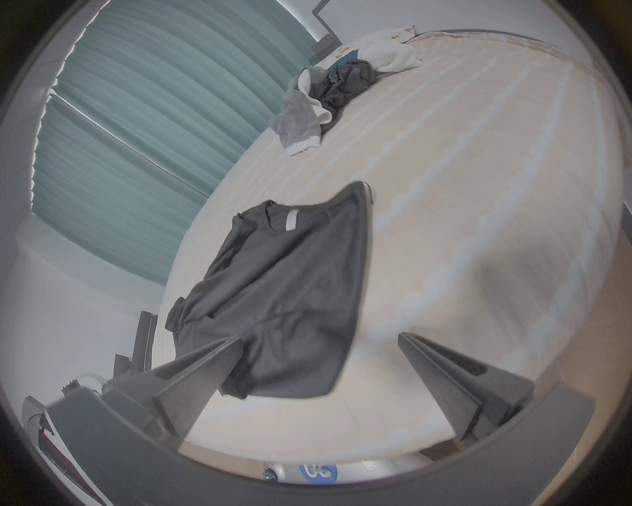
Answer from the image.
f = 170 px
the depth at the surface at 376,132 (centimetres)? I'd say 21.9 cm.
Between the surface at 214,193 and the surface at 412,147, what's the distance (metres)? The distance is about 1.246 m.
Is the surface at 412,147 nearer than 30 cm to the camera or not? Yep
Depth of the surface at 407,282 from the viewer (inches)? It's about 4.7 in away.
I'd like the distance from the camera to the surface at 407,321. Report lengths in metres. 0.107 m from the camera.
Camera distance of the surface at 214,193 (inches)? 41.5 in, roughly.
